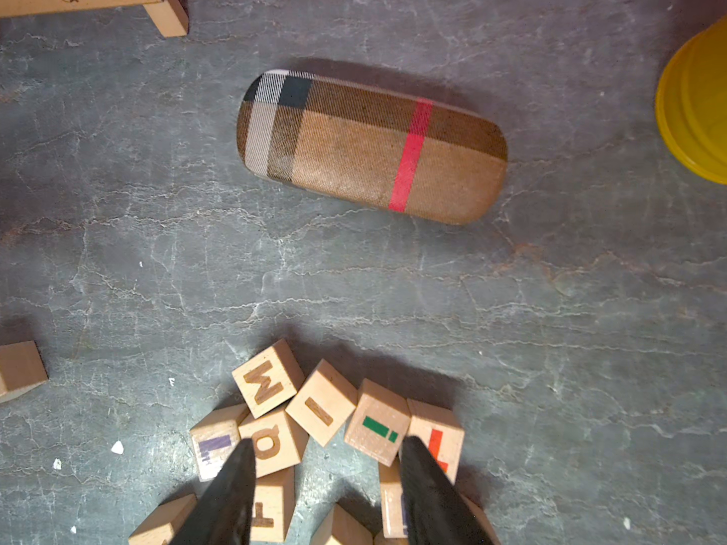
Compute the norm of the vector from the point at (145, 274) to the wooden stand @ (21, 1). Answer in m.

0.170 m

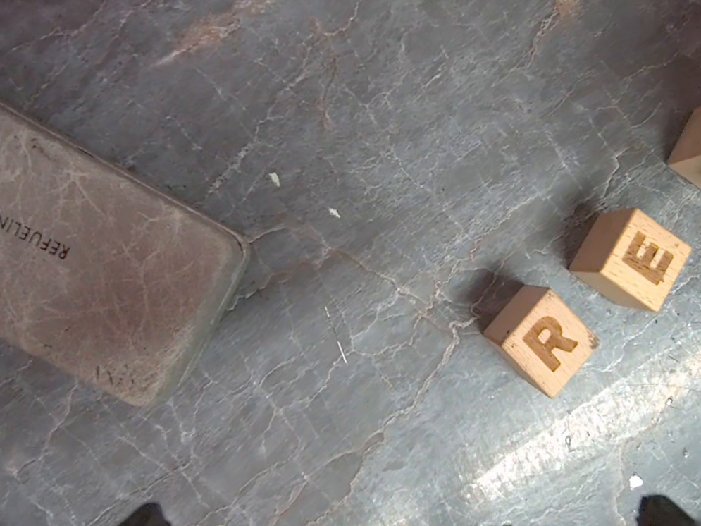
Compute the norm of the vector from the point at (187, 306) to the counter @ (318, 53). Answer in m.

0.116 m

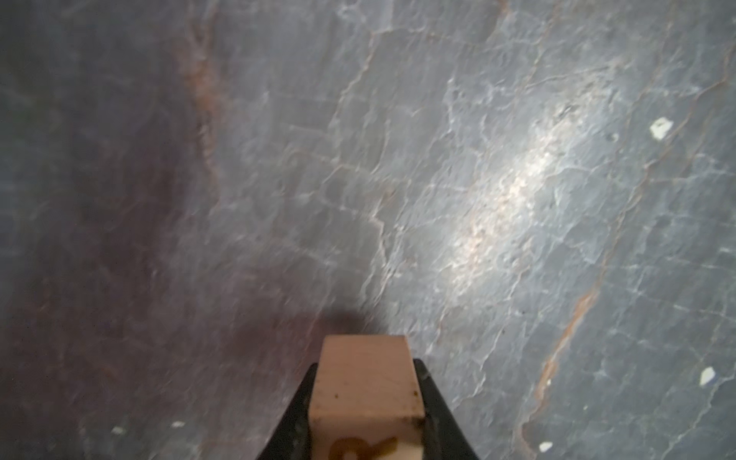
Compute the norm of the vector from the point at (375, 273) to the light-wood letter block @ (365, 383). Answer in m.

0.040 m

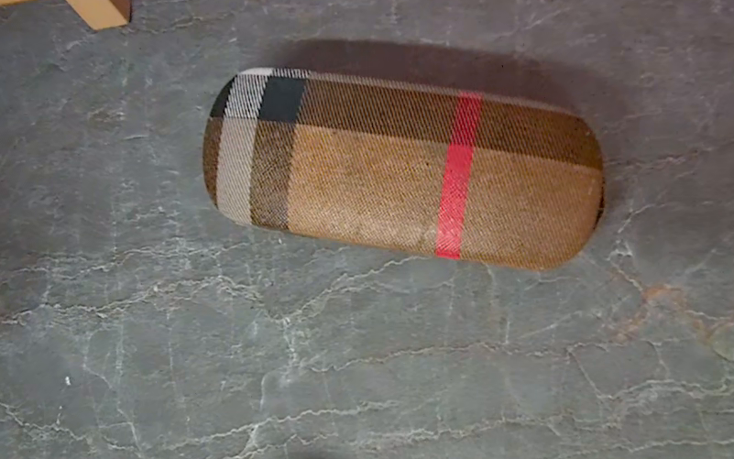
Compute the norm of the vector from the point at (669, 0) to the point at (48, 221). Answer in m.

0.297 m

